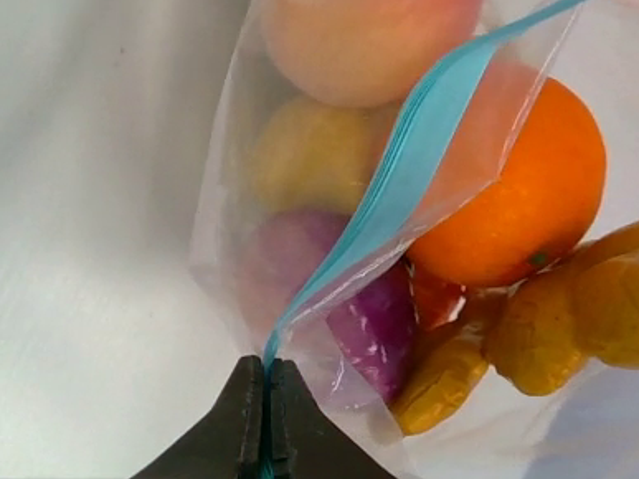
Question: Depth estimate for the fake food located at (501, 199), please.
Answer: 0.203 m

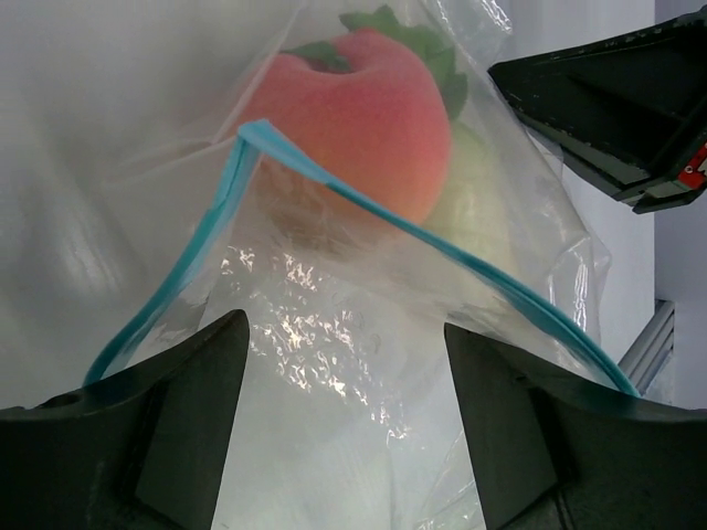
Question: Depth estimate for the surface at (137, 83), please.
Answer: 0.140 m

